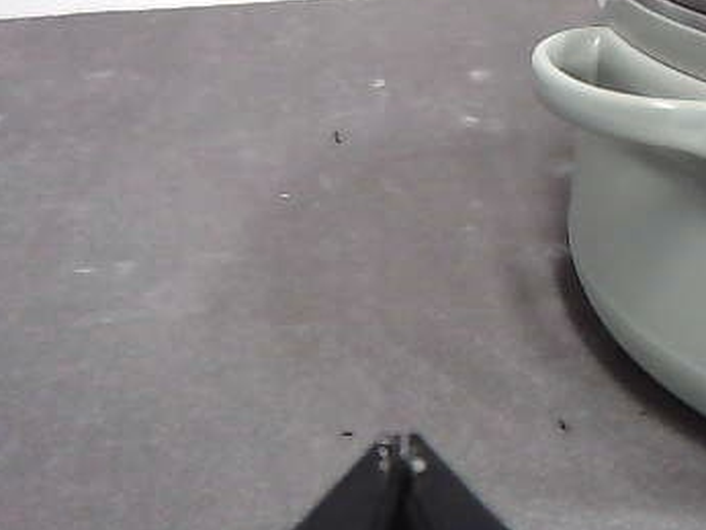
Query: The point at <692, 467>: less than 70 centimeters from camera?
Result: yes
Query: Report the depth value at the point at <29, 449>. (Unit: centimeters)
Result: approximately 31.6 centimeters
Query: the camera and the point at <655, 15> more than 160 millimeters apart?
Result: yes
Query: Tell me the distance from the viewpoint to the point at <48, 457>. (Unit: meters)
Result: approximately 0.312 meters
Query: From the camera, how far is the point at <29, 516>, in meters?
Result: approximately 0.290 meters
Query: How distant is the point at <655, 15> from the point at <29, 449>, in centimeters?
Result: approximately 24.0 centimeters
